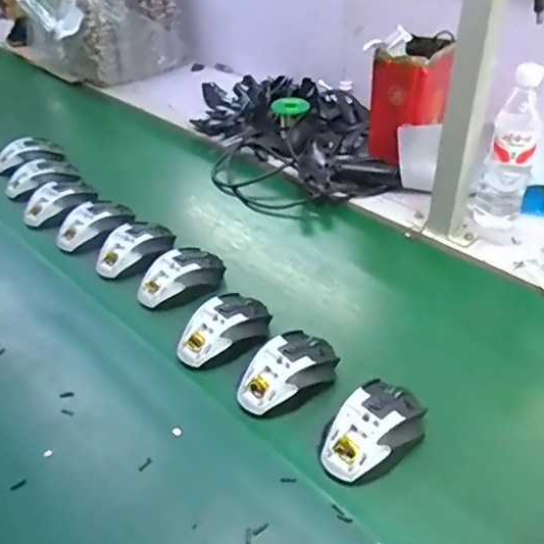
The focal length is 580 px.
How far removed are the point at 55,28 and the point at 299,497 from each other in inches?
43.66

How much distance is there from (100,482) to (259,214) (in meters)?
0.473

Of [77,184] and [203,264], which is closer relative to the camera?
[203,264]

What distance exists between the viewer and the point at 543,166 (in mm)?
902

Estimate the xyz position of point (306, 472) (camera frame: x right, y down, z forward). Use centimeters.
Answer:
(3.2, 18.1, 53.5)

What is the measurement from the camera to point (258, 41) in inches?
54.98

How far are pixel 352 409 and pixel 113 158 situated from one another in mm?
958

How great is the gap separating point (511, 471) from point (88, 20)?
3.740ft

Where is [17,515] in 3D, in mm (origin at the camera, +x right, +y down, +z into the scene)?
(-216, 207, 504)

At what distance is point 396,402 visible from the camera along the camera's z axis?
557 mm

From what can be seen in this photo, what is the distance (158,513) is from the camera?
50.5cm

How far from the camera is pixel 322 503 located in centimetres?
50.6

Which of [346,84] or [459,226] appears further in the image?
[346,84]

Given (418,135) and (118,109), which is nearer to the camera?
(418,135)

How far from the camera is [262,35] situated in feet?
4.563

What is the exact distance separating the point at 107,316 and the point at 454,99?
0.503m

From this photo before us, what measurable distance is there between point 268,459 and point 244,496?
0.144ft

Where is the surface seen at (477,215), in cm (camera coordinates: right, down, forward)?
(30.9, -8.5, 87.5)

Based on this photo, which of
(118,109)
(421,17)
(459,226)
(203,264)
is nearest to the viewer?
(203,264)

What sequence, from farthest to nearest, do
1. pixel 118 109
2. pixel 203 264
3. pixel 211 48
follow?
pixel 211 48, pixel 118 109, pixel 203 264

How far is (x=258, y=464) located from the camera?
0.537 m

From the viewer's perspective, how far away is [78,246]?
32.31 inches

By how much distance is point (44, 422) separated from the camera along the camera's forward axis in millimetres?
578
